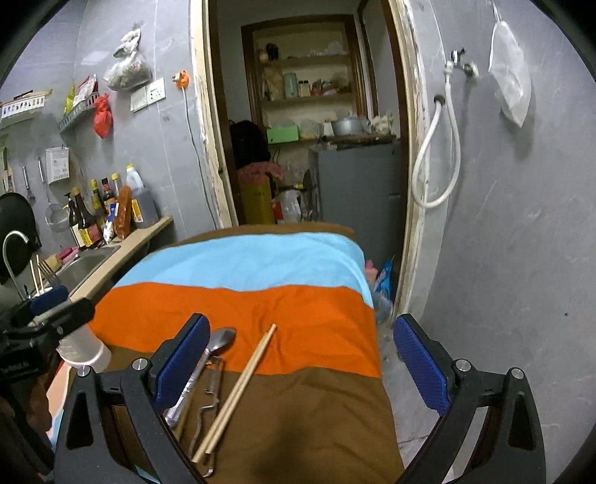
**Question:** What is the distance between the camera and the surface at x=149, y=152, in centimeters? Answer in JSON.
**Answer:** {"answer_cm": 67.3}

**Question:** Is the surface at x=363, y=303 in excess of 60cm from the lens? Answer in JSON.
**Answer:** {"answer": false}

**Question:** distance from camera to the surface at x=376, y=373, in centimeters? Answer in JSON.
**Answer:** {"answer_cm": 22.6}

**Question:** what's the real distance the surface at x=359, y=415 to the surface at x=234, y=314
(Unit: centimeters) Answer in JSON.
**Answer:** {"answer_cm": 22.1}

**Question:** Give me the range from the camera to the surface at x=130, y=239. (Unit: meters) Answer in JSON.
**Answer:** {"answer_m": 0.654}

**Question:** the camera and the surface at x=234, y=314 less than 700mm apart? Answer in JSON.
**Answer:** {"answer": true}

